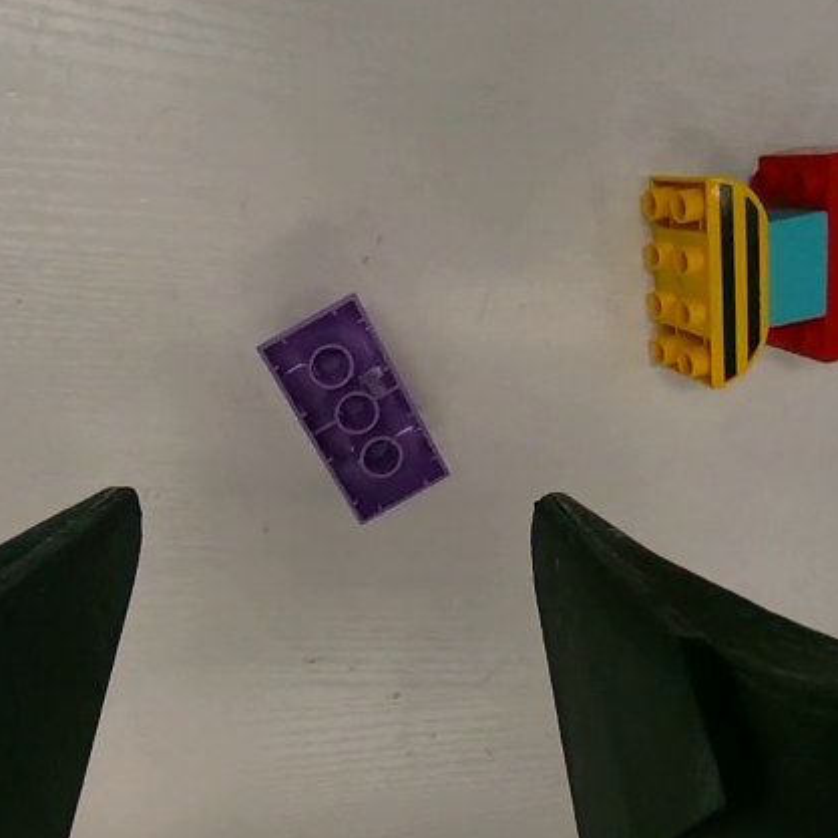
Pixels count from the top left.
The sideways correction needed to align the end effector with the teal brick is 134 millimetres right.
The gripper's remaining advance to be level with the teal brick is 104 millimetres.
